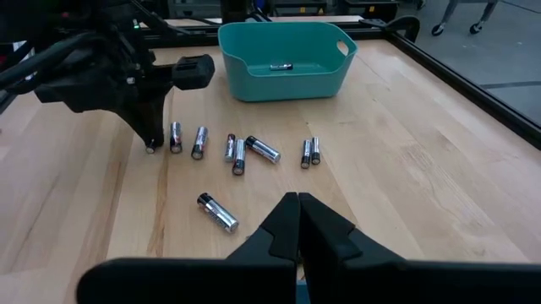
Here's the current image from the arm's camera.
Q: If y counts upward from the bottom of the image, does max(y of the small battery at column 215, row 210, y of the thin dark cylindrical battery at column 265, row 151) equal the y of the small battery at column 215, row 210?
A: no
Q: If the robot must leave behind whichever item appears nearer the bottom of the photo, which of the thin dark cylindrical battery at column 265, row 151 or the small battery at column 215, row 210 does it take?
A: the thin dark cylindrical battery
